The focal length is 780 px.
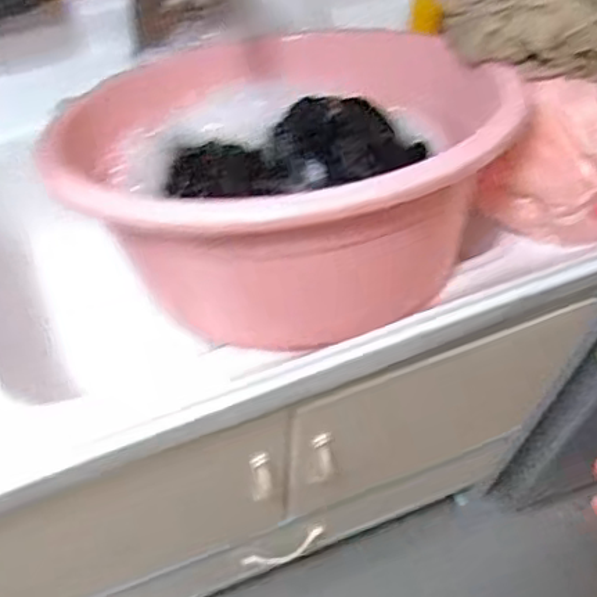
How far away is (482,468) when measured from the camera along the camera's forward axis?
1.154 m

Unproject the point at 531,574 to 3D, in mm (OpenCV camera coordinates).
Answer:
(333, 395, 1110)

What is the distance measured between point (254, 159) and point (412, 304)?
0.227 m

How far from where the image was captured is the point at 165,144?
30.52 inches

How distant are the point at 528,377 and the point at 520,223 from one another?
1.312ft

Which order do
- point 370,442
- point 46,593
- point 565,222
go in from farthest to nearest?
point 370,442
point 46,593
point 565,222

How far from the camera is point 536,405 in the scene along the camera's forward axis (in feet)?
3.591

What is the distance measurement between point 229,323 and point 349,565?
72.2 cm

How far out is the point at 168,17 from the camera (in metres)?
0.787

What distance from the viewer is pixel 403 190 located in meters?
0.619

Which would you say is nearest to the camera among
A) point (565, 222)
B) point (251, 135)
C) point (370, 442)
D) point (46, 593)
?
point (565, 222)

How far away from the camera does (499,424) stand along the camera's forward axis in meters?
1.117

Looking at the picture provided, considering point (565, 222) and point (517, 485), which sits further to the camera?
point (517, 485)

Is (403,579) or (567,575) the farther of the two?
(403,579)

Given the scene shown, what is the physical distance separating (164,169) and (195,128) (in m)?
0.059

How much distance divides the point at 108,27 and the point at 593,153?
1.680ft

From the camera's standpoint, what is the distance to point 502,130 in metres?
0.606

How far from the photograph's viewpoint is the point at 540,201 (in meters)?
0.719

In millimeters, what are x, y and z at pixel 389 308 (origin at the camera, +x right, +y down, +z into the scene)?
(84, 9, 711)

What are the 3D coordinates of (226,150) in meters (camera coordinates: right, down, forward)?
(-0.073, -0.151, 0.790)

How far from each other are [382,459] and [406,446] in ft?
0.133

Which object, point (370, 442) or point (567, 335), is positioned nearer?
point (567, 335)

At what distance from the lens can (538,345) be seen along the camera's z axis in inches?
41.56
